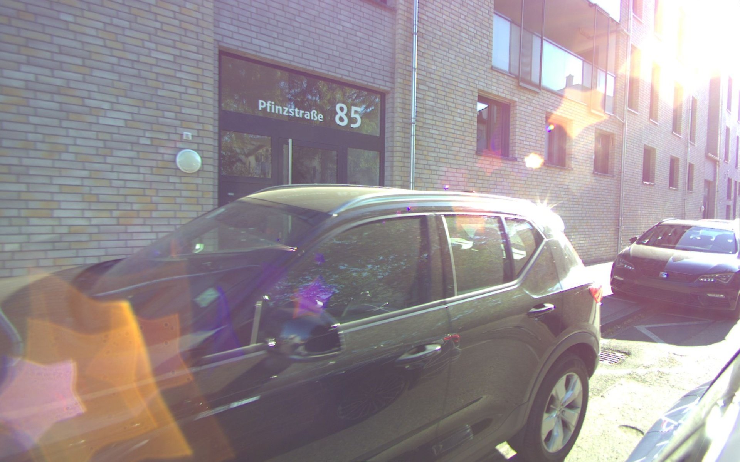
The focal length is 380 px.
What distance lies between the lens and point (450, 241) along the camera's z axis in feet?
8.87

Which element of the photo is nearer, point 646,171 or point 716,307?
point 716,307

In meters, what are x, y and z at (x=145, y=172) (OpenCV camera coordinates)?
(-2.50, -0.60, 4.36)

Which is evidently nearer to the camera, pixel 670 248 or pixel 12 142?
pixel 12 142

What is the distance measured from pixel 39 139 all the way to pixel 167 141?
45.3 inches

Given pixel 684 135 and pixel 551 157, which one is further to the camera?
pixel 684 135

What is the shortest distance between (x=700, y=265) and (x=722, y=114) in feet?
71.0

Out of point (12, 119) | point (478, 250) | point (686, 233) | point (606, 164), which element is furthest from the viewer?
point (606, 164)

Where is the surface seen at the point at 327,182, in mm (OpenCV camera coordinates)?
(-284, -315, 2846)

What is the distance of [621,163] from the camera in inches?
468

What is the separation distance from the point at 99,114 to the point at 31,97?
1.82 ft

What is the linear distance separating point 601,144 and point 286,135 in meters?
10.3

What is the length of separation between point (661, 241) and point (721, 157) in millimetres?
18668

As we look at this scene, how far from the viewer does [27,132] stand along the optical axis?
375 cm

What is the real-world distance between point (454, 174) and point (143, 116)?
5.28 meters

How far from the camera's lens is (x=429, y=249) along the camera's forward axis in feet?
9.73

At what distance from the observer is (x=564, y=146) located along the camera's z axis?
10.3 m

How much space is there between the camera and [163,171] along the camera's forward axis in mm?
4480

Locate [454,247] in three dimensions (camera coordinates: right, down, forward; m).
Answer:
(0.62, 0.14, 2.64)

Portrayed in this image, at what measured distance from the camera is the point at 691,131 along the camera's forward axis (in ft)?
54.6

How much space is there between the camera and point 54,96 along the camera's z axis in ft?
12.6

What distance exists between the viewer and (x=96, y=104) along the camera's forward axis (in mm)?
4087

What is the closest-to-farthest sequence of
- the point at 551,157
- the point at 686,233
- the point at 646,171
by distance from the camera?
the point at 686,233
the point at 551,157
the point at 646,171
